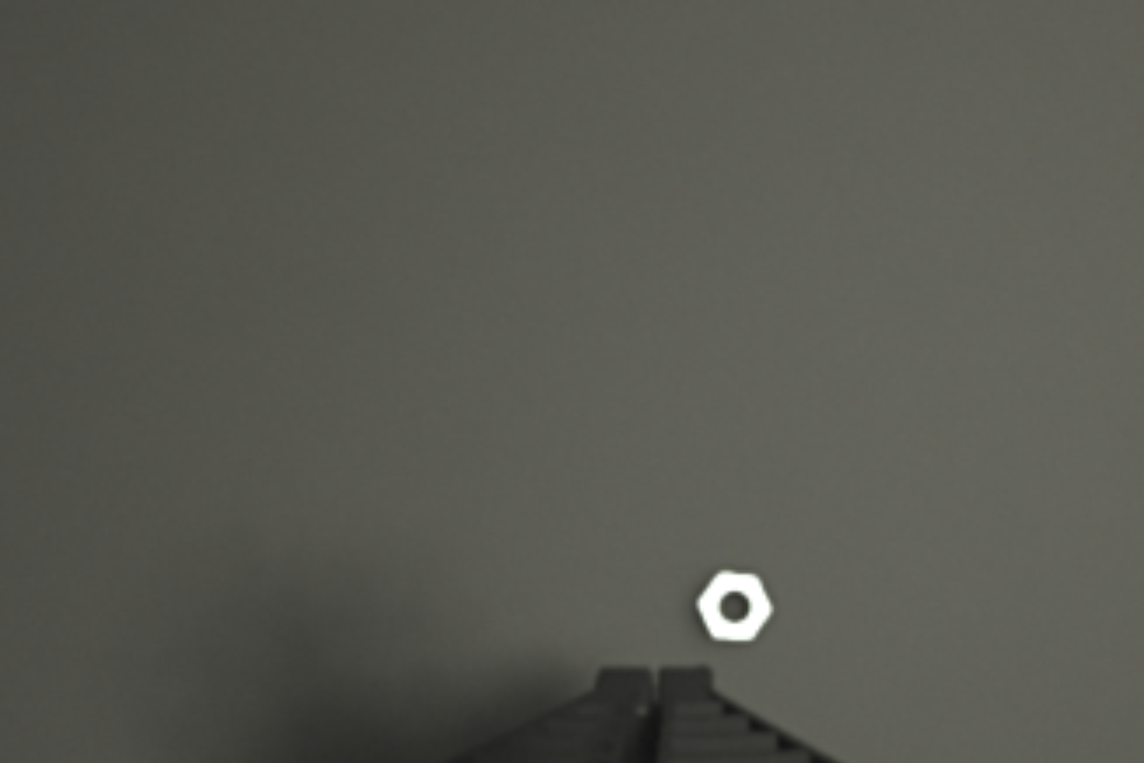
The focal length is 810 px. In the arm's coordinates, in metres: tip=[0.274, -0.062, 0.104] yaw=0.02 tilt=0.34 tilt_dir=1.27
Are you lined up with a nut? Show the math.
Nut: pixel (750, 617)
Where the gripper would land: (641, 676)
Offset right in the image: about 0.029 m
Offset up in the image: about 0.016 m
Image right, in the arm's axes = (cos(yaw), sin(yaw)) = (cos(0.02), sin(0.02)) = (1.000, 0.020)
Image up, in the arm's axes = (-sin(yaw), cos(yaw)) = (-0.020, 1.000)
Move = offset right * image right + offset up * image up = 0.029 * (1.000, 0.020) + 0.016 * (-0.020, 1.000) = (0.029, 0.017) m
Goal = tip + move = (0.274, -0.062) + (0.029, 0.017) = (0.303, -0.045) m
Length of the move = sqrt(0.029^2 + 0.017^2) = 0.034 m
Lined up (within 0.02 m)? 0.034 >= 0.02, so no
